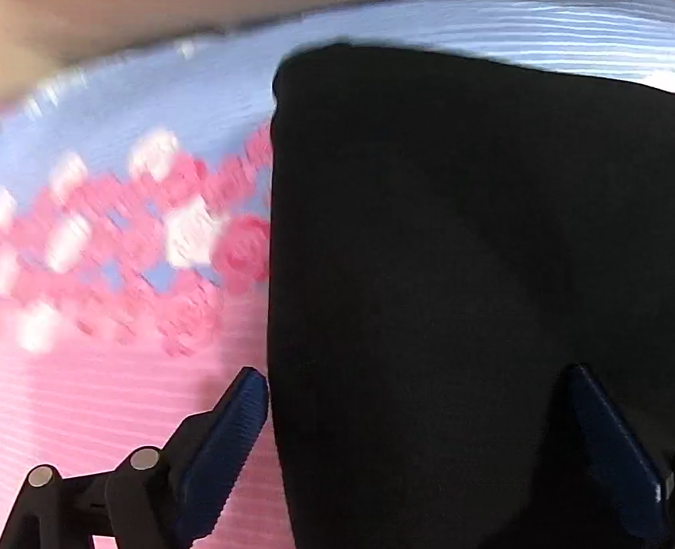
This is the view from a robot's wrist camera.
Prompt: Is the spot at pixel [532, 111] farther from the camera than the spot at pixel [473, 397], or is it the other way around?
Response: the spot at pixel [532, 111]

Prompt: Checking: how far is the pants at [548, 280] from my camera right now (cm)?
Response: 12.1 centimetres

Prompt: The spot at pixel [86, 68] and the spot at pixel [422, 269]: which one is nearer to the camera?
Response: the spot at pixel [422, 269]

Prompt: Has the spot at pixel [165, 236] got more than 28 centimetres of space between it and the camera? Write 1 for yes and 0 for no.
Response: 0

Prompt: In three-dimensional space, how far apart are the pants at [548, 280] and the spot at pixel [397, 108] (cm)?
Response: 9.3 centimetres

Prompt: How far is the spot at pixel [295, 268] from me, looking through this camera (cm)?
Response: 14.5 centimetres

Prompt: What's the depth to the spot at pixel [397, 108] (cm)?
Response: 16.2 centimetres

